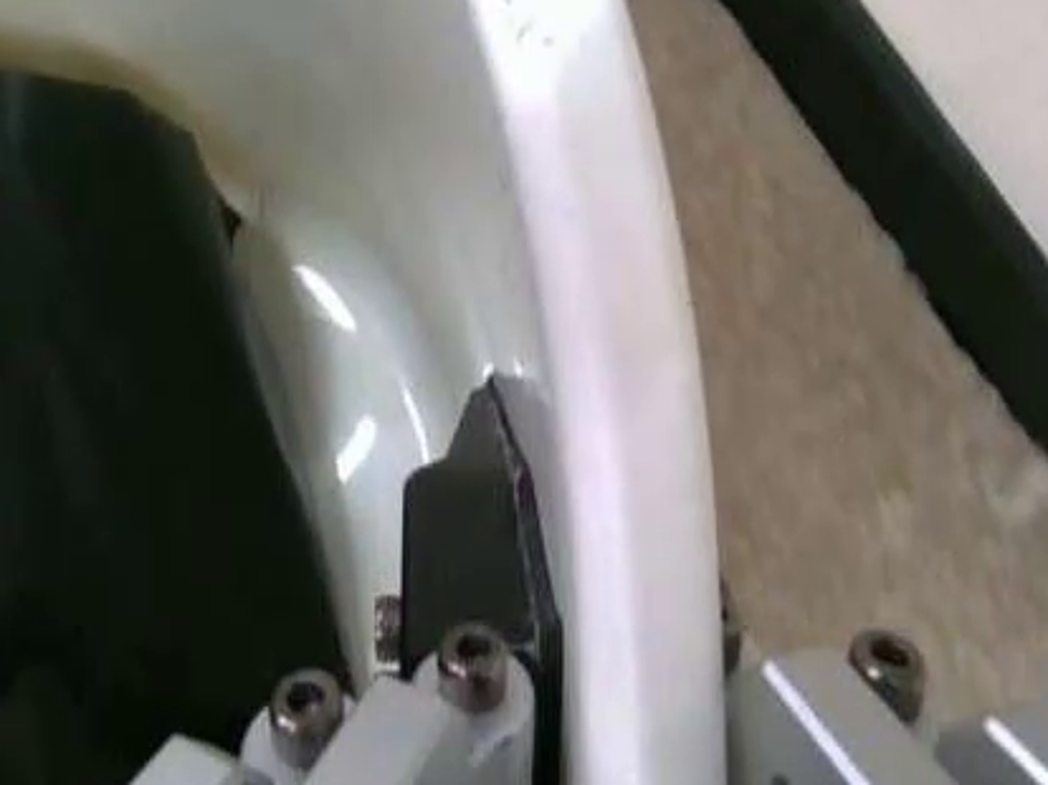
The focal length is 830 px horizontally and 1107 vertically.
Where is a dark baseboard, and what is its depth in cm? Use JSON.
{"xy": [998, 295], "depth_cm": 32.3}
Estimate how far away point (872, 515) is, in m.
0.344
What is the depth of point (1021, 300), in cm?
31.6
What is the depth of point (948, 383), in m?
0.348
